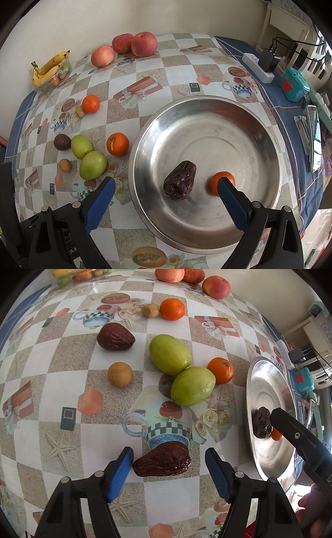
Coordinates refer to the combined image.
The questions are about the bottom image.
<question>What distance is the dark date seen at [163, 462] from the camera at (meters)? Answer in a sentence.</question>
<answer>Relative to the camera, the dark date seen at [163, 462] sits at a depth of 0.098 m.</answer>
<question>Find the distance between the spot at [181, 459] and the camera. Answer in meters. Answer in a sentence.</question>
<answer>Looking through the camera, the spot at [181, 459] is about 0.099 m away.</answer>
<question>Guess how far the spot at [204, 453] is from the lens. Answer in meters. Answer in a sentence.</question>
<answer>In this image, the depth of the spot at [204, 453] is roughly 0.141 m.</answer>
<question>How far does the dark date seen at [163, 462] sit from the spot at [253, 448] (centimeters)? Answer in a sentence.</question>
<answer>The 3D distance between the spot at [253, 448] and the dark date seen at [163, 462] comes to 11.1 cm.</answer>
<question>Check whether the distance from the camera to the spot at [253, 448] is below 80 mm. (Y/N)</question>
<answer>N</answer>
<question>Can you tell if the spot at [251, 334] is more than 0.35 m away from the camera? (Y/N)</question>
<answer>N</answer>
